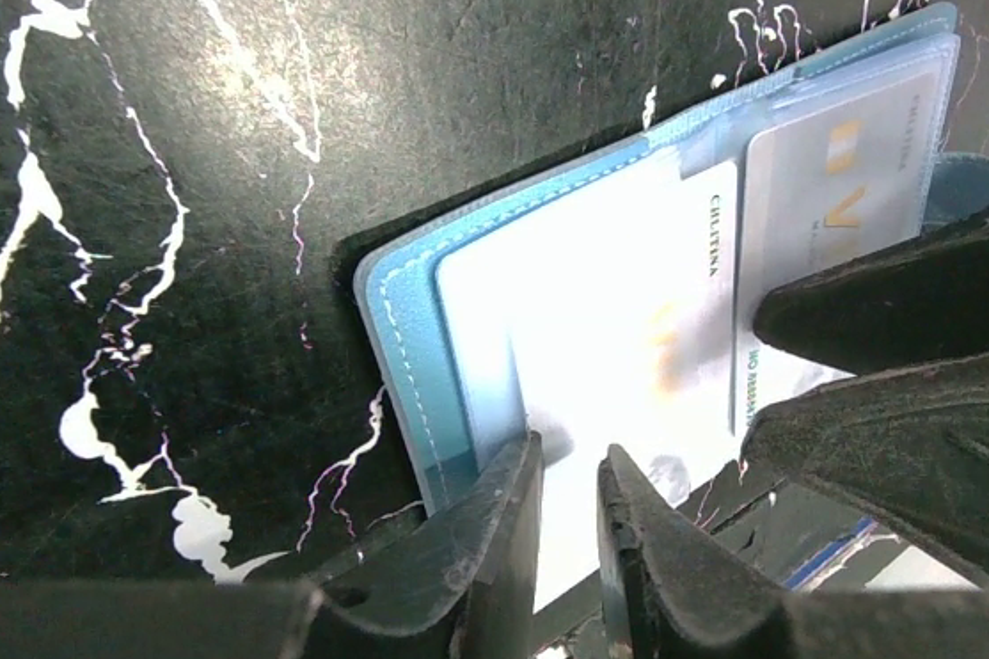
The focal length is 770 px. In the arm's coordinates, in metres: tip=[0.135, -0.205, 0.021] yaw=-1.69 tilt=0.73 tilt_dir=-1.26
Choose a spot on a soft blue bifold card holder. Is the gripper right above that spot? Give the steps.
Soft blue bifold card holder: at (711, 134)
Going straight down, the gripper lands at: (545, 437)
Error right in the picture ≈ 0.042 m
Error up in the picture ≈ 0.052 m
Picture right, in the arm's axes = (cos(yaw), sin(yaw)) = (cos(-1.69), sin(-1.69)) = (-0.119, -0.993)
Picture up, in the arm's axes = (-sin(yaw), cos(yaw)) = (0.993, -0.119)
Move = error right × picture right + error up × picture up = 0.042 × (-0.119, -0.993) + 0.052 × (0.993, -0.119) = (0.047, -0.048) m
Target = tip + move = (0.135, -0.205) + (0.047, -0.048) = (0.182, -0.253) m
Distance to move = √(0.047² + (-0.048)²) = 0.067 m
Lined up (within 0.02 m)? 0.067 ≥ 0.02, so no
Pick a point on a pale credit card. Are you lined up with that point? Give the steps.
Pale credit card: at (835, 166)
Going straight down, the gripper lands at: (545, 437)
Error right in the picture ≈ 0.079 m
Error up in the picture ≈ 0.039 m
Picture right, in the arm's axes = (cos(yaw), sin(yaw)) = (cos(-1.69), sin(-1.69)) = (-0.119, -0.993)
Picture up, in the arm's axes = (-sin(yaw), cos(yaw)) = (0.993, -0.119)
Move = error right × picture right + error up × picture up = 0.079 × (-0.119, -0.993) + 0.039 × (0.993, -0.119) = (0.029, -0.083) m
Target = tip + move = (0.135, -0.205) + (0.029, -0.083) = (0.164, -0.288) m
Distance to move = √(0.029² + (-0.083)²) = 0.088 m
Lined up (within 0.02 m)? 0.088 ≥ 0.02, so no
